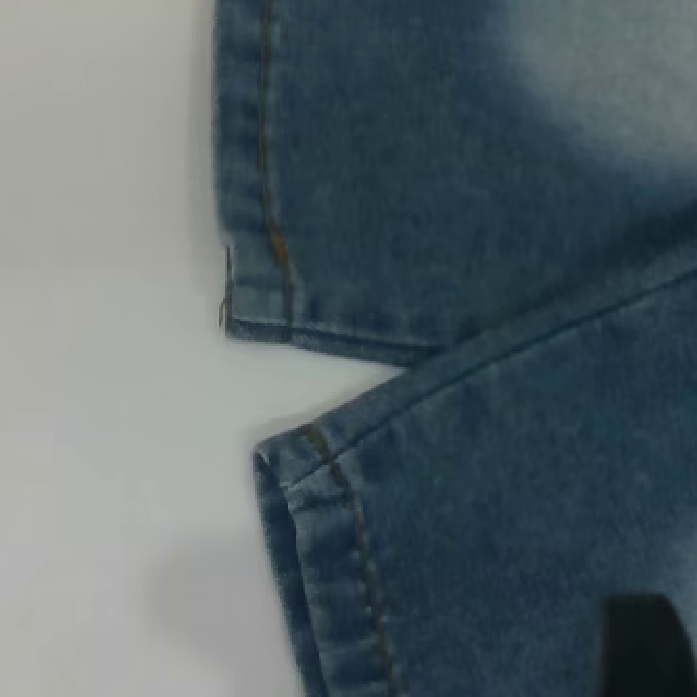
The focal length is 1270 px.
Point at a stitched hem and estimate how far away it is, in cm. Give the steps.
Location: (314, 520)
Endpoints: (300, 672), (391, 650)
Size in pixels = √((391 − 300)² + (672 − 650)²) = 94 px
Real size ≈ 2.0 cm
Depth = focal length × real size / size in pixels = 1270 × 2.0 / 94 = 27.0 cm
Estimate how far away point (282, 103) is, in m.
0.305
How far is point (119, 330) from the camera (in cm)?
29.2
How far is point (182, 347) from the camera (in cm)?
29.3
